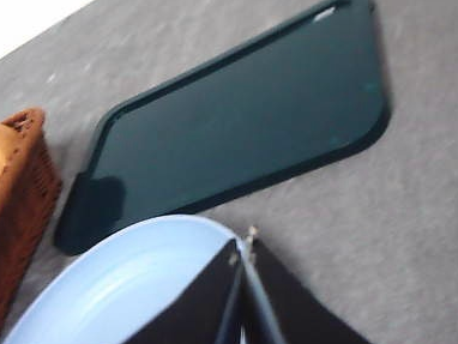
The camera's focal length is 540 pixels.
[INFO] TCP to the blue plate near (108, 295) along tool axis: 17.4cm
[INFO] in-plane offset from the tool axis to the blue plate near (108, 295): left: 8.4cm and down: 13.3cm
